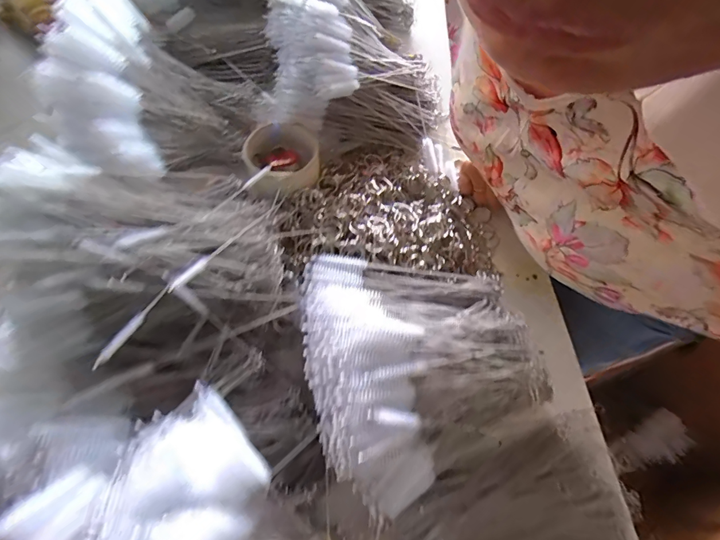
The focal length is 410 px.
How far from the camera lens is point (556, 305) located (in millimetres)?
485

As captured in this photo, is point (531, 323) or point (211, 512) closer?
point (211, 512)

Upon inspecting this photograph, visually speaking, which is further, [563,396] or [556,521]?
[563,396]

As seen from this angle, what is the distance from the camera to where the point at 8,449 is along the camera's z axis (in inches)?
11.77

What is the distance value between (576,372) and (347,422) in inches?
11.78

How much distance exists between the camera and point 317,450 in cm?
38.4

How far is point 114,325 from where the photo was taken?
12.79 inches

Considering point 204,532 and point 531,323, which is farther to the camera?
point 531,323

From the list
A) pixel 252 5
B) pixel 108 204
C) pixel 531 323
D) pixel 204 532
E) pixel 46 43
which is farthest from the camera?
pixel 252 5

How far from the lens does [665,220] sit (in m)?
0.20

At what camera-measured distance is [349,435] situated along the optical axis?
11.08 inches

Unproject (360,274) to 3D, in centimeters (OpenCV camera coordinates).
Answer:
(0.0, 0.4, 41.8)

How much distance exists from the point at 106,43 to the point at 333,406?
410 mm

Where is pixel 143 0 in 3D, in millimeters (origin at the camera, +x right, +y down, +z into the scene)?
(-301, -375, 573)

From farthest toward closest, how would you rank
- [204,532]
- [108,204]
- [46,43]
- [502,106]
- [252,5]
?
1. [252,5]
2. [46,43]
3. [108,204]
4. [502,106]
5. [204,532]

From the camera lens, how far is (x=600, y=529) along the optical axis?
0.36 metres

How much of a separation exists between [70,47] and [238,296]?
0.870ft

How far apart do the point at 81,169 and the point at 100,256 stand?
77 millimetres

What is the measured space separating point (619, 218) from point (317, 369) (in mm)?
225

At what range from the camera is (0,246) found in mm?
280

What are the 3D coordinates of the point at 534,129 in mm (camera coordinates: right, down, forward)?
(103, -83, 244)

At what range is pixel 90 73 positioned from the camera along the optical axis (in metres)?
0.36

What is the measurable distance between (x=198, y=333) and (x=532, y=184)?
30.6cm
